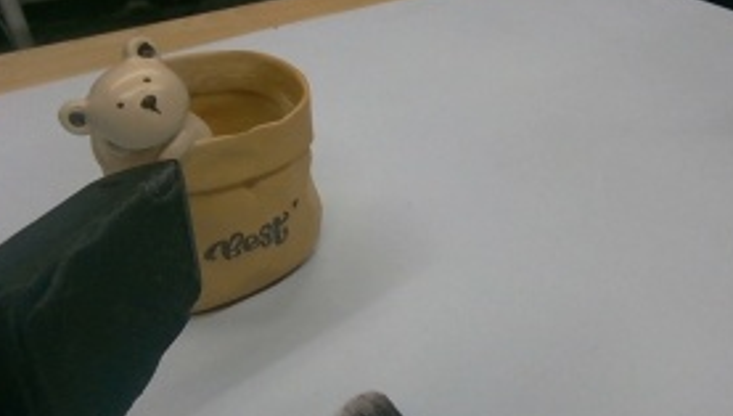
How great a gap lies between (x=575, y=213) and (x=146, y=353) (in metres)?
0.254

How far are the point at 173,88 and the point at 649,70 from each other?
0.378 metres

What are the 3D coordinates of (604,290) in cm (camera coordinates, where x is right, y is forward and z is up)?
(10.7, 24.7, -3.7)

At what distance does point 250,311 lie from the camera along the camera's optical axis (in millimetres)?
238

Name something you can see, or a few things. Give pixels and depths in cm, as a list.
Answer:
- cup (236, 181): 20.4 cm

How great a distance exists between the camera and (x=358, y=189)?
30.0 cm

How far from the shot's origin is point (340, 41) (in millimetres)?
439

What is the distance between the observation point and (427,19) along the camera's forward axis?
481 millimetres

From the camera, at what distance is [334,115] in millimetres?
356

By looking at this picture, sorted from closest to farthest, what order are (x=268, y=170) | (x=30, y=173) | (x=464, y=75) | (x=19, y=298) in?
(x=19, y=298) < (x=268, y=170) < (x=30, y=173) < (x=464, y=75)

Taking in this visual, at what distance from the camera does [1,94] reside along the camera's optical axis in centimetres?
40.0

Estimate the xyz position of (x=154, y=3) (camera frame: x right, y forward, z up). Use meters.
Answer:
(-0.736, 2.114, 0.718)

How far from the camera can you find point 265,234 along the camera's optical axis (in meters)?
0.224

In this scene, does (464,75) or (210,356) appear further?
(464,75)

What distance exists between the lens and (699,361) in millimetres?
216

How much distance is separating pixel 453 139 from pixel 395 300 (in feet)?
0.434

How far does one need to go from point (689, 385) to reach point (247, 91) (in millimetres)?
214

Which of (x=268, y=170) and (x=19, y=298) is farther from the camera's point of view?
(x=268, y=170)
